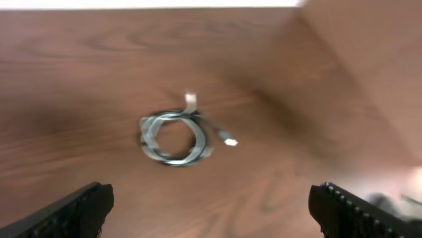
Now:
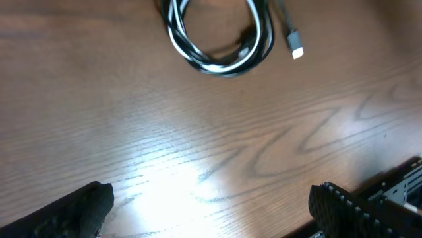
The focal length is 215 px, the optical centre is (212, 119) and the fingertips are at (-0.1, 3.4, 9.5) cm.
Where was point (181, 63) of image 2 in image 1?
[156, 165]
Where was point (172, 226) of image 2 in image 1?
out of view
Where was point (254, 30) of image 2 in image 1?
[197, 137]
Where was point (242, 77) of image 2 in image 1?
[198, 164]
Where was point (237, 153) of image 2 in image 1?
[212, 221]
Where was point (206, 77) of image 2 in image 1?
[174, 170]
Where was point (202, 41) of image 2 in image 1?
[167, 149]
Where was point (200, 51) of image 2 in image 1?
[166, 155]
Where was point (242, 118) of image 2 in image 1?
[207, 193]
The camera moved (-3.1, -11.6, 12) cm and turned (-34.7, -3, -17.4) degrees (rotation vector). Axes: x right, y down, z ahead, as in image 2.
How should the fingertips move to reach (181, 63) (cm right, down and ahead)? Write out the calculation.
In image 1: (156, 165)
Lens distortion: small
Without the rotation = (156, 165) rotated by (34.7, 3, 17.4) degrees = (173, 12)
Shift in y = 12 - 63 = -51 px
Pixels from centre = 12 - 119 = -107 px
Depth = (focal length * move down - pixels from centre * move ahead) / shift = (215 * (-11.6) - (-107) * 12) / (-51) = (-2494 - (-1284)) / (-51) = -1210 / (-51) = 23.7 cm
Right of the camera = (x - centre x) * depth / focal length = (181 - 212) * 23.7 / 215 = -3.4 cm
Down from the camera = (y - centre y) * depth / focal length = (63 - 119) * 23.7 / 215 = -6.2 cm
From the fingertips = (right, down, depth) - fingertips = (-3.4, -6.2, 23.7) - (-0.1, 3.4, 9.5) = (-3.3, -9.6, 14.2) cm
Would closing now pinch that exact spot? no
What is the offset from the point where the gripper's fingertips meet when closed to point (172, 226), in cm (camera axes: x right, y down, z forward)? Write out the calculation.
In image 1: out of view, so can't triangulate
Estimated depth ~ 28.3 cm
Right of the camera = (x - centre x) * depth / focal length = (172 - 212) * 28.3 / 215 = -5.3 cm
Down from the camera = (y - centre y) * depth / focal length = (226 - 119) * 28.3 / 215 = 14.1 cm
From the fingertips = (right, down, depth) - fingertips = (-5.3, 14.1, 28.3) - (-0.1, 3.4, 9.5) = (-5.2, 10.7, 18.8) cm
Would closing now pinch that exact spot? no
